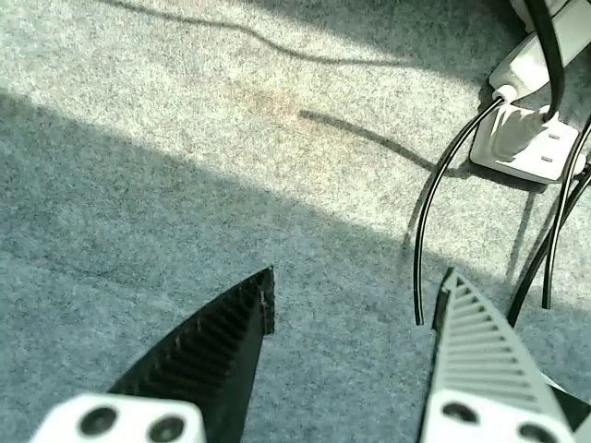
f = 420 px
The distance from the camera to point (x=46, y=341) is 22.1 cm.
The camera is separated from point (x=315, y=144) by 22.9 cm.
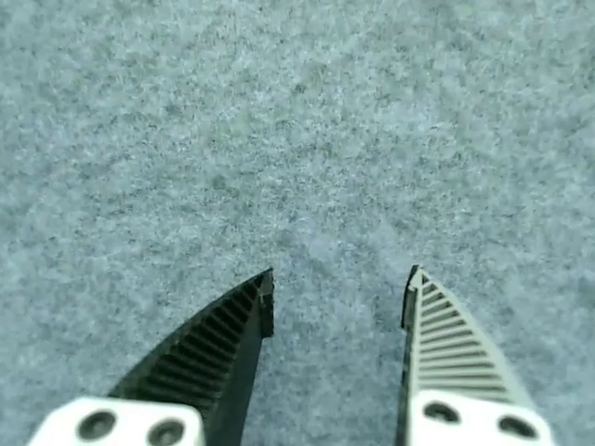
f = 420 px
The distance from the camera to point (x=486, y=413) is 7.6 cm.
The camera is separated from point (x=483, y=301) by 13.7 cm.
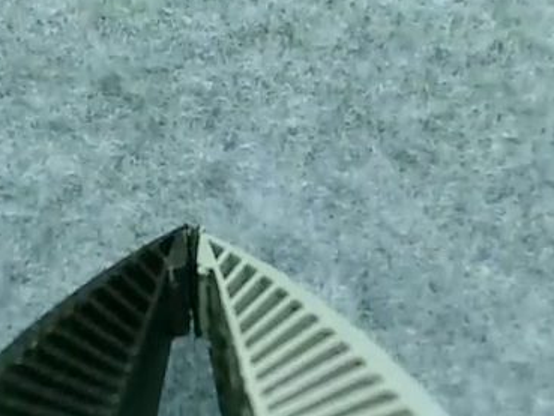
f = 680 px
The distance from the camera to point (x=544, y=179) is 14.3 cm.
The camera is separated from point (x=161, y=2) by 13.9 cm.
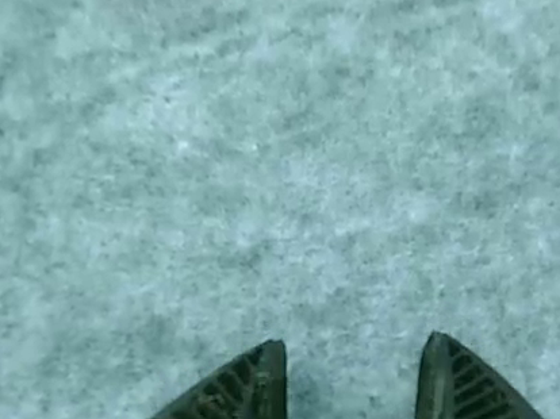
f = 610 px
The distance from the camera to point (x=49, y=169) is 13.8 cm.
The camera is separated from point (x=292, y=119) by 13.0 cm.
